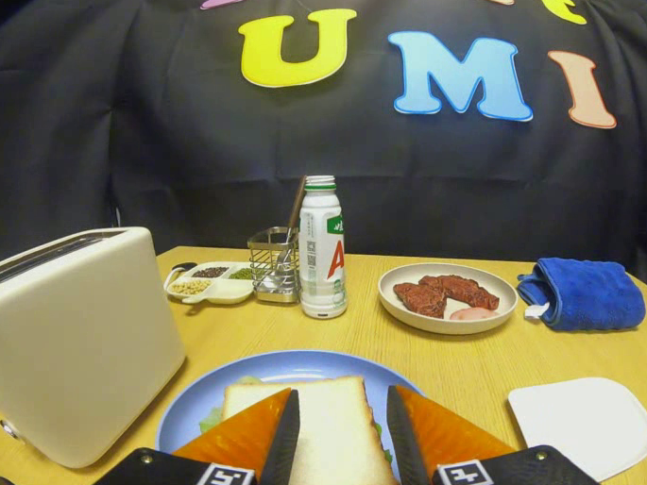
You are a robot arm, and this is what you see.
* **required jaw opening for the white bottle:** 5.7 centimetres
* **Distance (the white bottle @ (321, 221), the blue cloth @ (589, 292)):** 40.6 centimetres
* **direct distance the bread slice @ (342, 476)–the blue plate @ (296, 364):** 19.0 centimetres
